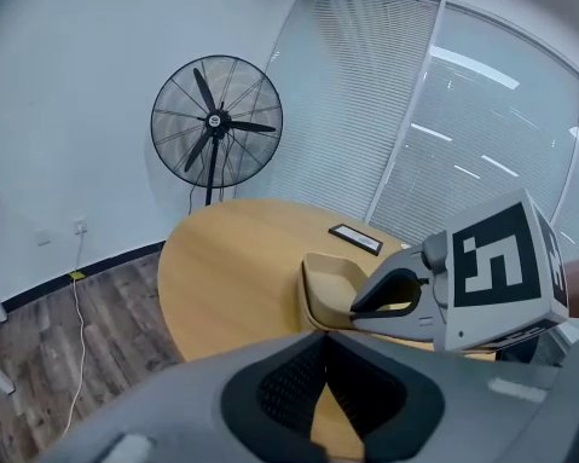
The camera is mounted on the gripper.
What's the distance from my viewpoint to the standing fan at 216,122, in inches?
Close to 36.2in.
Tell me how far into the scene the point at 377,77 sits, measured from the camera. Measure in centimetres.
Around 81.6cm.
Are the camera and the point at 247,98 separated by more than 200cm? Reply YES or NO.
NO.
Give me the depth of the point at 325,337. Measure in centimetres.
Maybe 9.6cm.
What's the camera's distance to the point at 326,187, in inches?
The point at 326,187 sits about 44.4in away.
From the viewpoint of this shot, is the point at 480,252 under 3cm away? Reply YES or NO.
NO.
